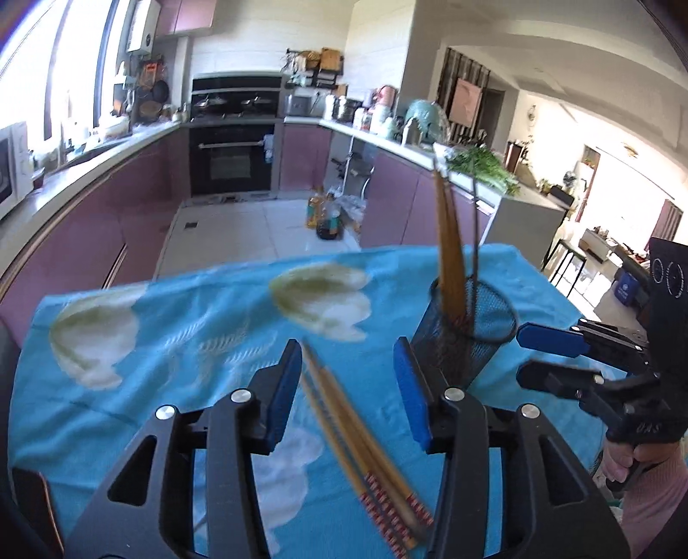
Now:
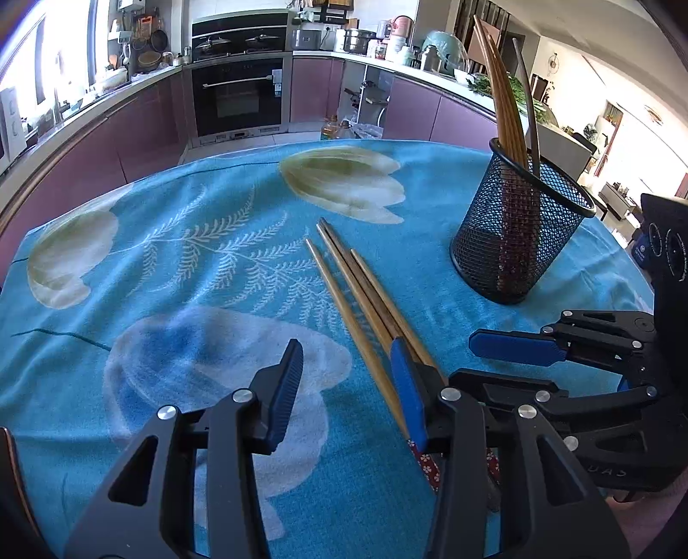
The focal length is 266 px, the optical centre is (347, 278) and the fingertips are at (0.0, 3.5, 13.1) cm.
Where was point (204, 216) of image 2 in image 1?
[213, 331]
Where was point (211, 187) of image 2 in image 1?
[215, 304]
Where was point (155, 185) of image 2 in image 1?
[167, 292]
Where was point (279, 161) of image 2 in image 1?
[268, 282]
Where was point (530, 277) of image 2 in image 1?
[465, 379]
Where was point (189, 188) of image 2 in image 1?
[198, 301]
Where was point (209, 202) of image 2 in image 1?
[215, 319]
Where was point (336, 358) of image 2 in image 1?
[313, 443]
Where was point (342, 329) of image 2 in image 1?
[317, 424]
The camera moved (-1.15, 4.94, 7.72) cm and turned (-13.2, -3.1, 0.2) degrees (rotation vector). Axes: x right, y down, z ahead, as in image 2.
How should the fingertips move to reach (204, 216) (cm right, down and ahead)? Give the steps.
Match in image 1: (213, 331)
Lens distortion: too large to triangulate
Depth ≈ 19.5 cm
Right of the camera ≈ -11.9 cm
Down from the camera ≈ -5.2 cm
From the fingertips = (right, down, depth) - fingertips = (-11.9, -5.2, 19.5) - (0.0, 3.5, 13.1) = (-11.9, -8.7, 6.4) cm
If I closed now, would that point be between the fingertips? no
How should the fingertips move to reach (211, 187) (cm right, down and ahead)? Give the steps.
Match in image 1: (215, 304)
Lens distortion: too large to triangulate
Depth ≈ 21.5 cm
Right of the camera ≈ -12.7 cm
Down from the camera ≈ -8.5 cm
From the fingertips = (right, down, depth) - fingertips = (-12.7, -8.5, 21.5) - (0.0, 3.5, 13.1) = (-12.7, -12.0, 8.4) cm
If I closed now, would that point be between the fingertips? no
